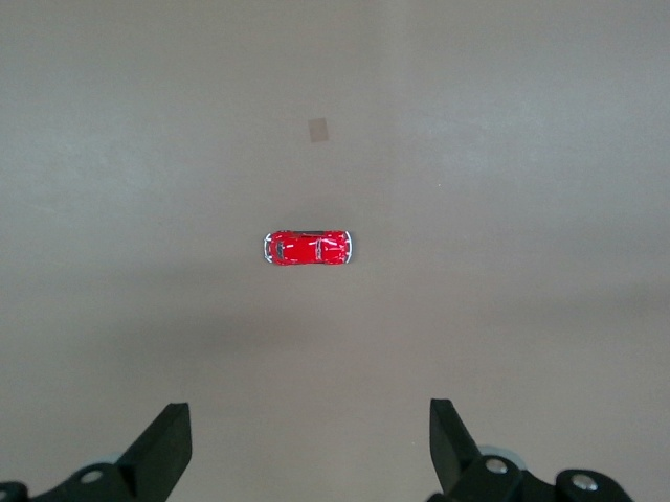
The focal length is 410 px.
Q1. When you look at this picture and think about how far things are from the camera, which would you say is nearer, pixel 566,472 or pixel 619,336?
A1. Pixel 566,472

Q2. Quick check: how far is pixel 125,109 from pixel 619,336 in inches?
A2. 29.2 in

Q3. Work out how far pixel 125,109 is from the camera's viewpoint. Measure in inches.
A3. 20.7 in

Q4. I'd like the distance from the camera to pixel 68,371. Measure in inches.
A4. 23.3 in

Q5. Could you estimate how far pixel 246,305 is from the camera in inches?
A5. 22.4 in

